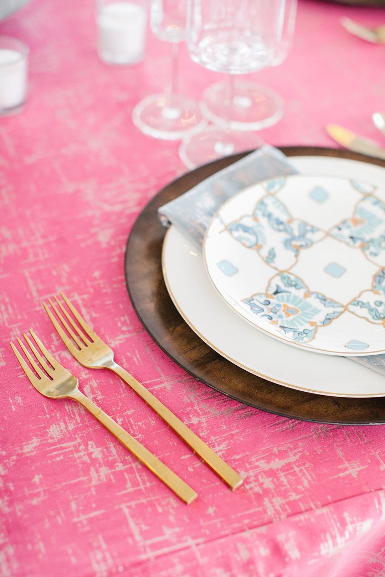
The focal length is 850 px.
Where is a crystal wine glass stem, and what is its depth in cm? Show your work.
Position in the image: (227, 137)
Endpoints: (224, 155), (232, 74)
Apparent size = sqrt((232 - 224)^2 + (155 - 74)^2) = 81 px
Actual size ≈ 7.3 cm
Distance from the camera = focal length * actual size / apparent size = 850 * 7.3 / 81 = 76.6 cm
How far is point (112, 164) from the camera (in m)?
0.741
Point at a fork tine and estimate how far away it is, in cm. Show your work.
Position in the image: (60, 331)
Endpoints: (42, 302), (74, 353)
Apparent size = sqrt((74 - 42)^2 + (353 - 302)^2) = 60 px
Actual size ≈ 4.1 cm
Distance from the camera = focal length * actual size / apparent size = 850 * 4.1 / 60 = 58.1 cm
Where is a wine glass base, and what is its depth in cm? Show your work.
Position in the image: (215, 145)
Endpoints: (179, 152), (259, 137)
Apparent size = sqrt((259 - 179)^2 + (152 - 137)^2) = 81 px
Actual size ≈ 7.4 cm
Distance from the camera = focal length * actual size / apparent size = 850 * 7.4 / 81 = 77.7 cm
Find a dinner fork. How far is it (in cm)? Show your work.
Position in the image: (105, 360)
Endpoints: (42, 303), (240, 484)
Apparent size = sqrt((240 - 42)^2 + (484 - 303)^2) = 268 px
Actual size ≈ 18.1 cm
Distance from the camera = focal length * actual size / apparent size = 850 * 18.1 / 268 = 57.4 cm
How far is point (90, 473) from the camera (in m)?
0.523
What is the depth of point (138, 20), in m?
0.828
